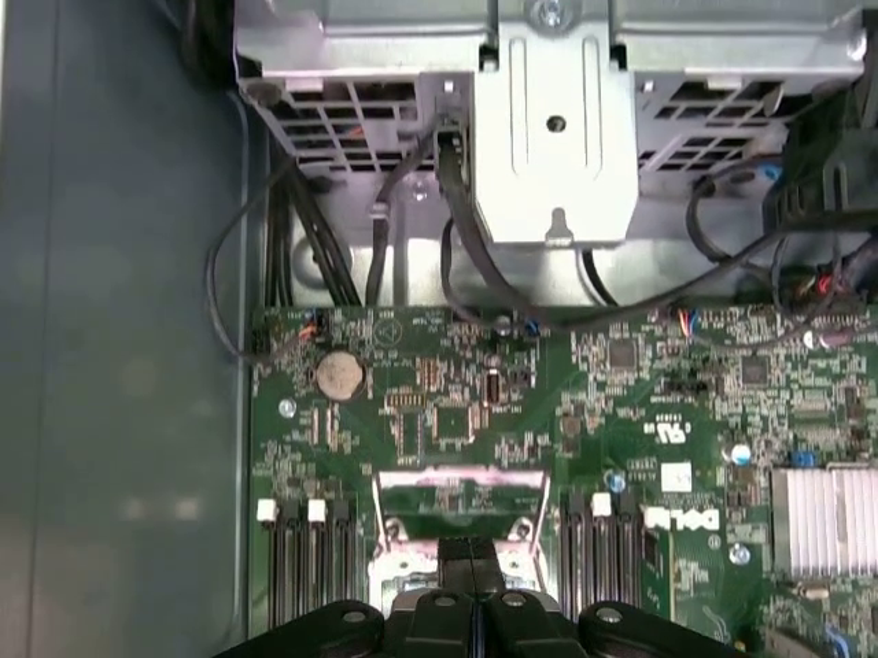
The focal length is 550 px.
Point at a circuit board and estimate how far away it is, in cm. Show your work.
Pixel: (618, 453)
Edges: (251, 480), (771, 480)
Apparent size = 771 - 251 = 520 px
Physical size ~ 22.6 cm
Distance from the camera = focal length * physical size / apparent size = 550 * 22.6 / 520 = 23.9 cm
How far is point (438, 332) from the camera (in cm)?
24.0
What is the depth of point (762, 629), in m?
0.230
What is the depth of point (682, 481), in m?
0.234
